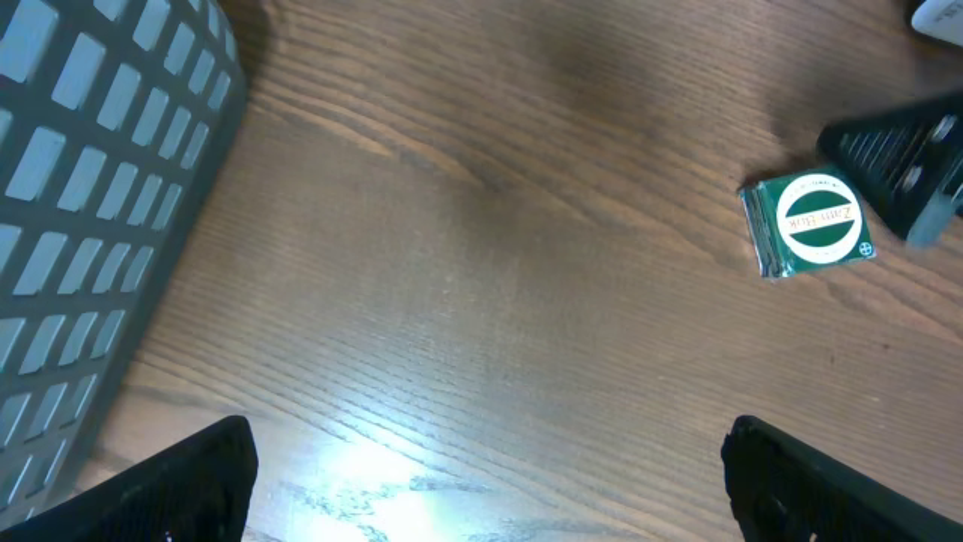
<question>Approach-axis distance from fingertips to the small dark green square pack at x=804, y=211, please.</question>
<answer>0.217m</answer>
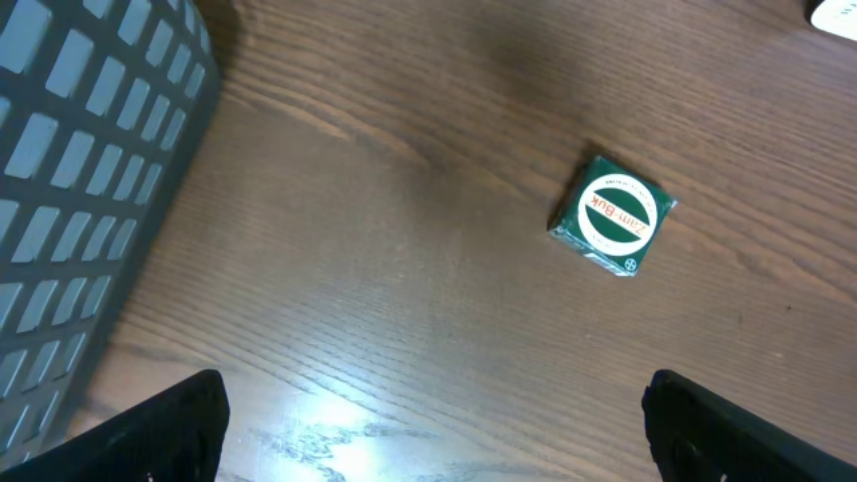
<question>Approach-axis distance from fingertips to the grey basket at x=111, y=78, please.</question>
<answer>0.137m</answer>
